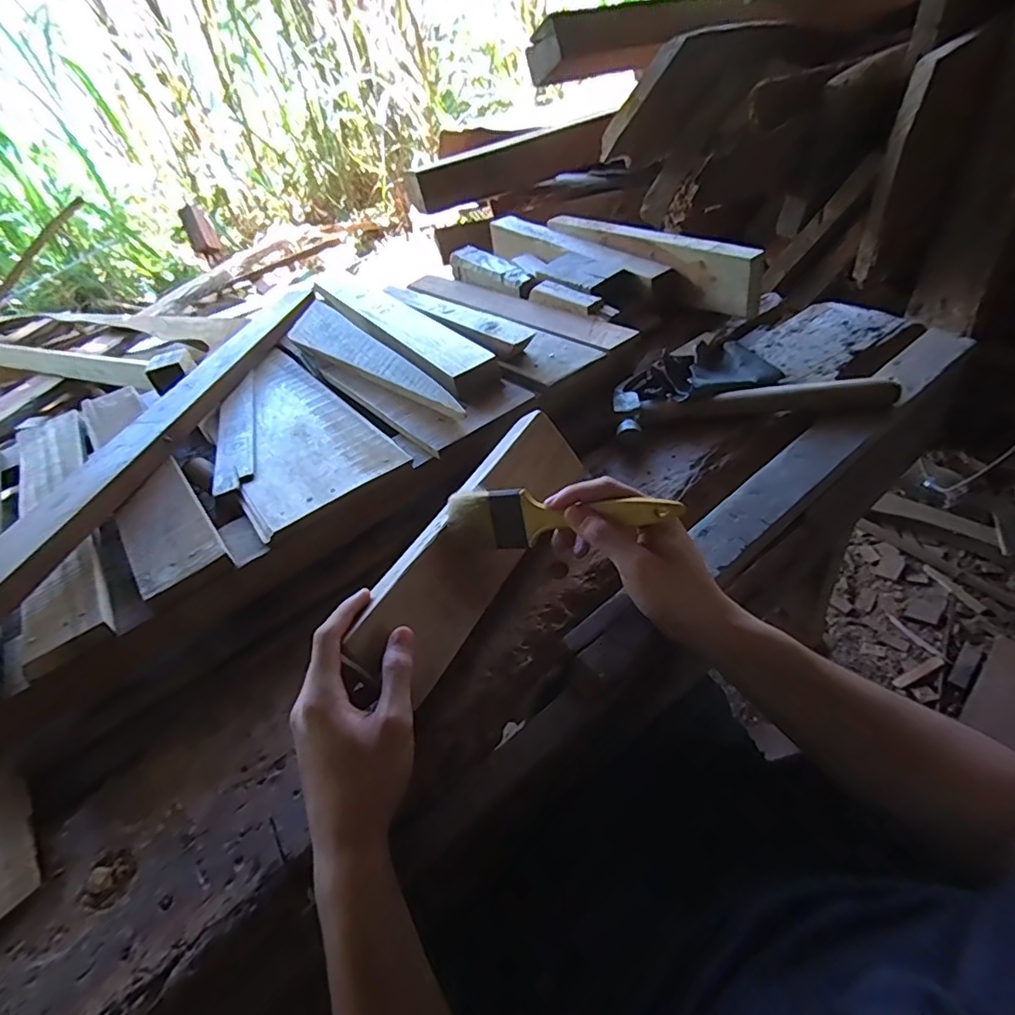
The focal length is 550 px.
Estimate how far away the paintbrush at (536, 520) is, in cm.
41.5
